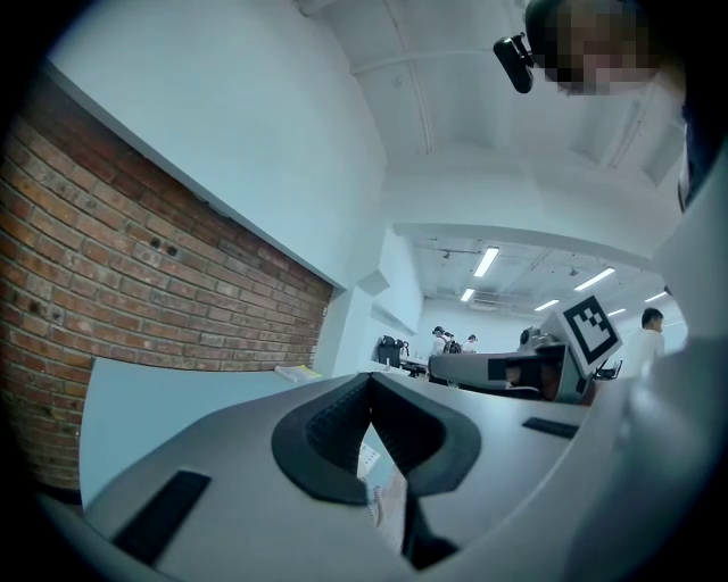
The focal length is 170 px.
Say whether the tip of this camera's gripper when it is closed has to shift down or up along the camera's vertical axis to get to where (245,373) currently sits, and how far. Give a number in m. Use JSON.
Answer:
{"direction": "down", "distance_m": 0.382}

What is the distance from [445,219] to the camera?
4.432 ft

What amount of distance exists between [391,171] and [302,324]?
189.5 cm

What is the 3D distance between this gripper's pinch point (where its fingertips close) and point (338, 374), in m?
1.304

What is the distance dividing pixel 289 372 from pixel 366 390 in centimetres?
104.6

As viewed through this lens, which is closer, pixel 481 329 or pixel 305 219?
pixel 305 219

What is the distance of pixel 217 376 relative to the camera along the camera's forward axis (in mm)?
566

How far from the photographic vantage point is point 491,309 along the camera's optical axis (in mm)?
4998

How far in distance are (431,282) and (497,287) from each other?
6.698 feet

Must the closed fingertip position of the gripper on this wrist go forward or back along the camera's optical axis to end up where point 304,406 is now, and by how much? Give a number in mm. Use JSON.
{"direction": "back", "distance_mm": 43}

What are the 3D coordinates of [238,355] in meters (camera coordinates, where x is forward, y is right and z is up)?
(0.709, -0.638, -0.333)

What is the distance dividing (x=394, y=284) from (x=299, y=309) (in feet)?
5.523

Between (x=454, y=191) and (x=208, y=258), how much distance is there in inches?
74.15

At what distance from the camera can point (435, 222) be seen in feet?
4.527

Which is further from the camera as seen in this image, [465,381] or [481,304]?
[481,304]

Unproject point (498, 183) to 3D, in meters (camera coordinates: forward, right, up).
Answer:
(1.251, 1.268, 1.010)

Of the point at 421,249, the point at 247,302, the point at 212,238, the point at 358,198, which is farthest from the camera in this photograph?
the point at 421,249

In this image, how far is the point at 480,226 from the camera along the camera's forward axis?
1.244 m

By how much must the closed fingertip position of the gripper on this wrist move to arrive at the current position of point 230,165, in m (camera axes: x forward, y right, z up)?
(0.343, -0.511, 0.510)

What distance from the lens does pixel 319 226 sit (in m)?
0.969

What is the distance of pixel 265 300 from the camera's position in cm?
84.9

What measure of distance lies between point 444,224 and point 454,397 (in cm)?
157.2

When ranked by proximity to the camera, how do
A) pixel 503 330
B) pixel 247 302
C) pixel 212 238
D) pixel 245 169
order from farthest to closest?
pixel 503 330 > pixel 247 302 > pixel 212 238 > pixel 245 169

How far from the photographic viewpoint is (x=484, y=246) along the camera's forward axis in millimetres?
2918

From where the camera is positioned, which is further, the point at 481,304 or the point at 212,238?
the point at 481,304

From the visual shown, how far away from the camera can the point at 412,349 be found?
5.299 metres

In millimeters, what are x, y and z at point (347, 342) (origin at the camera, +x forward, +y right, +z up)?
(1332, -151, -434)
